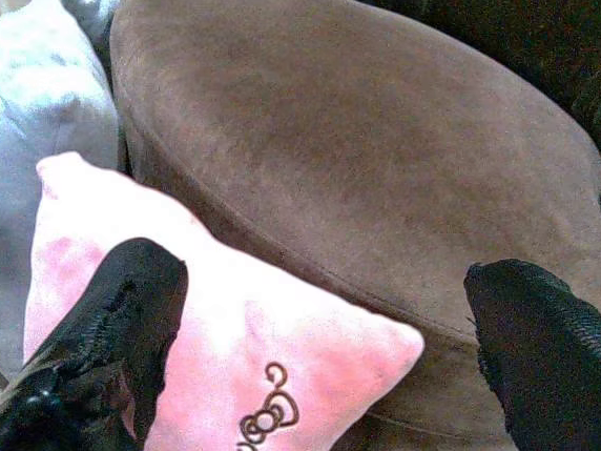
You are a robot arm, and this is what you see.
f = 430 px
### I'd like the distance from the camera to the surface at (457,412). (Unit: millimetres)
305 mm

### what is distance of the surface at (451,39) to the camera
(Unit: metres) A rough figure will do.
0.59 m

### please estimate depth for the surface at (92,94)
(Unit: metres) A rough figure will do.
0.35 m

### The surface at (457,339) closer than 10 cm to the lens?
No

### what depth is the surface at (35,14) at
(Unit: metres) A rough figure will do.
0.40 m

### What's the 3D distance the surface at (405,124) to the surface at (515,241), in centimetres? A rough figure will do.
12 cm

